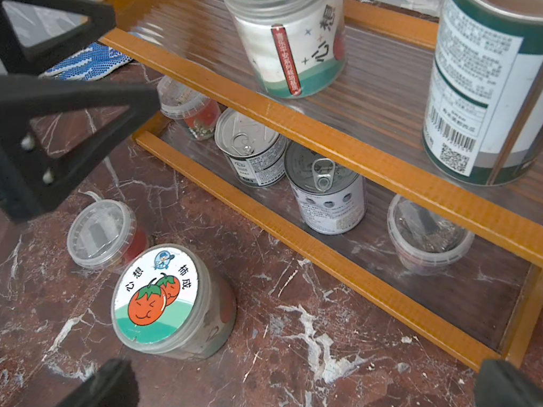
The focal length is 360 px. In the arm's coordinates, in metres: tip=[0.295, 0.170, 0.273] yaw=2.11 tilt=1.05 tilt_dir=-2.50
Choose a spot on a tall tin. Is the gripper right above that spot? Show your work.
Tall tin: pixel (531, 13)
Where the gripper would land: (361, 406)
Offset right in the picture ≈ 0.087 m
Offset up in the picture ≈ 0.111 m
Picture right, in the arm's axes = (cos(yaw), sin(yaw)) = (cos(2.11), sin(2.11)) = (-0.513, 0.858)
Picture up, in the arm's axes = (-sin(yaw), cos(yaw)) = (-0.858, -0.513)
Move = offset right × picture right + offset up × picture up = 0.087 × (-0.513, 0.858) + 0.111 × (-0.858, -0.513) = (-0.140, 0.018) m
New position = tip + move = (0.295, 0.170) + (-0.140, 0.018) = (0.155, 0.188) m
Distance to move = √((-0.140)² + 0.018²) = 0.141 m
Lined up (within 0.02 m)? 0.141 ≥ 0.02, so no
